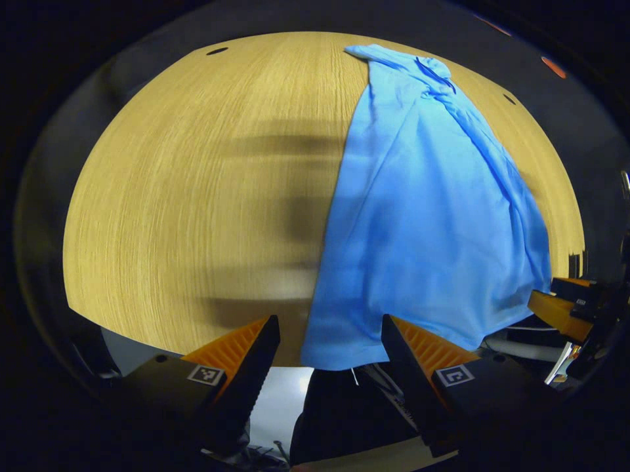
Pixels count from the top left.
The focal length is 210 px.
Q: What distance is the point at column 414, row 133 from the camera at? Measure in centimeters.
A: 20.6 cm
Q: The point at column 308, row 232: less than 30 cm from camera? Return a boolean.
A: true
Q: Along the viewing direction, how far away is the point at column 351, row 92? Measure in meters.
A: 0.221 m
